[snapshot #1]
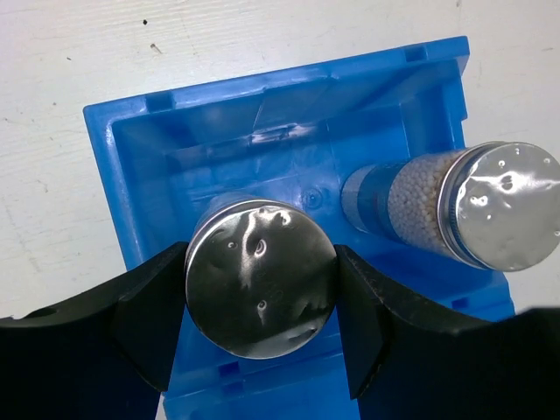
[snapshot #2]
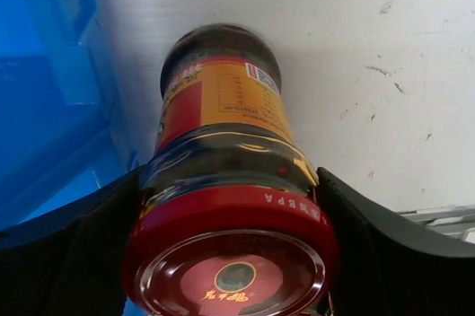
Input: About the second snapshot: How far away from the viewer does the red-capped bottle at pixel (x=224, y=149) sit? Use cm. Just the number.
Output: 10.3
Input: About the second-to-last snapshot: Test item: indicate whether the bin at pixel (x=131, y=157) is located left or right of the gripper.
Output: left
